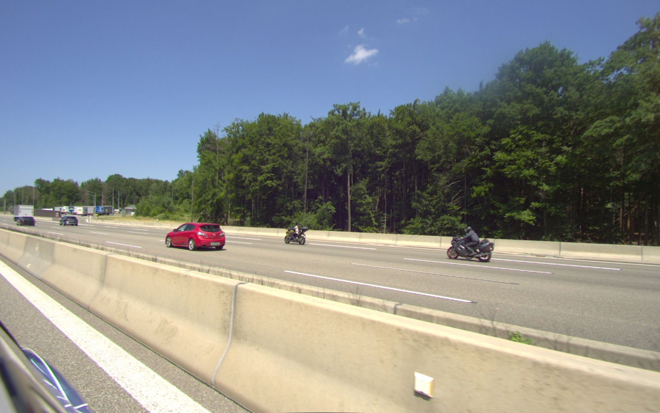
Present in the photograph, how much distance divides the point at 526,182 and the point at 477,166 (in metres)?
9.52

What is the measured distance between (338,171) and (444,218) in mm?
29437

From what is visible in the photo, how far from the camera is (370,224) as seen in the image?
2521 inches

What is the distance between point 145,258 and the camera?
48.1 ft

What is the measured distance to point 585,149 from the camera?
36.1 metres

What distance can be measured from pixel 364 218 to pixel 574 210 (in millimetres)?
39999

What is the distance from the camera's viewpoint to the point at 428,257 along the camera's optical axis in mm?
18031

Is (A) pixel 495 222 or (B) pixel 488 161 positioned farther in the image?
(A) pixel 495 222

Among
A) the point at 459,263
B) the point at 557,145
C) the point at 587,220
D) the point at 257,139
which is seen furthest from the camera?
the point at 257,139

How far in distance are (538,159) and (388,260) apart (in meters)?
32.0

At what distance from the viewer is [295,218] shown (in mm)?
75853

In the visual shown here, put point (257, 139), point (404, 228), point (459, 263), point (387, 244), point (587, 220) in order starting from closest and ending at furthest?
1. point (459, 263)
2. point (387, 244)
3. point (587, 220)
4. point (404, 228)
5. point (257, 139)

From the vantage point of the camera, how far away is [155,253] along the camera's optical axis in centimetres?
1688

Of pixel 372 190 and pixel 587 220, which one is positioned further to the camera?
pixel 372 190

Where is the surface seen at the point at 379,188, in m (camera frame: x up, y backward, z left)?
(3.18, -68.08, -10.77)

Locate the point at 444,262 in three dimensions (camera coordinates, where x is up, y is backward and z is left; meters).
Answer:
(-2.53, -15.53, -5.45)

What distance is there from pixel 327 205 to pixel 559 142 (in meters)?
41.7

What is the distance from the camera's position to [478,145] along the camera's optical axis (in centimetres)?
5148

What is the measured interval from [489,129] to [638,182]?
2132 centimetres

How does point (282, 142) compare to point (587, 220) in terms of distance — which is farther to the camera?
point (282, 142)

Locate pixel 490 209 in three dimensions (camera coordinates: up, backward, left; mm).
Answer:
(-549, -43175, -20787)

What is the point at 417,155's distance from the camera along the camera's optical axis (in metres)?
55.9

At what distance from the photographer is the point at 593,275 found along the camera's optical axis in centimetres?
1231
